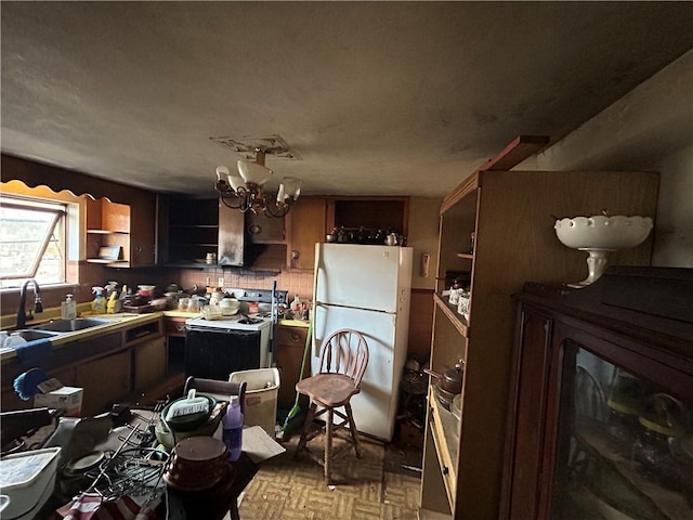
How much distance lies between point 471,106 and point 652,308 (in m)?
0.83

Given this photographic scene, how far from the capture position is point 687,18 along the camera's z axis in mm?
625

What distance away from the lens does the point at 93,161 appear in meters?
2.04

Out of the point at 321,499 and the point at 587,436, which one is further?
the point at 321,499

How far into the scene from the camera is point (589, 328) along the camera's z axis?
2.02 feet

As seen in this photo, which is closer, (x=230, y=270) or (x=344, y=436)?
(x=344, y=436)

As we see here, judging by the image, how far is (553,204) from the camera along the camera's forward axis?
0.93 meters

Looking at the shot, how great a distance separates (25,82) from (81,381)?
7.15ft

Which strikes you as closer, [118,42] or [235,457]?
[118,42]

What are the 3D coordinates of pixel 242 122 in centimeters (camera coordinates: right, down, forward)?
(-43, -56, 127)

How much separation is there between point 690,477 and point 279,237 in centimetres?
297

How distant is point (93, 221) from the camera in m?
2.99

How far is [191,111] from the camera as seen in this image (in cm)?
118

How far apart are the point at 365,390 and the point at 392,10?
2.47 metres

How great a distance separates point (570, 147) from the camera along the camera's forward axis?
127 cm

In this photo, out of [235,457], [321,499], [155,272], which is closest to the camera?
[235,457]

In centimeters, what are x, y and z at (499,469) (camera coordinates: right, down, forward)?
(49, 68, 100)

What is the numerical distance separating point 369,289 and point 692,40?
2.05 metres

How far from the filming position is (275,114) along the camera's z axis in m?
1.18

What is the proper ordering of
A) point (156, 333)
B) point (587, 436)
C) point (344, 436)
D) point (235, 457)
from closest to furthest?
point (587, 436) < point (235, 457) < point (344, 436) < point (156, 333)

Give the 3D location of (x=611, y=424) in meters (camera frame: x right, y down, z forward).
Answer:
(0.60, 0.37, 0.71)

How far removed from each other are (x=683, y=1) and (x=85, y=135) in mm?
2136

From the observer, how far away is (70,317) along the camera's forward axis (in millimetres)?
2621
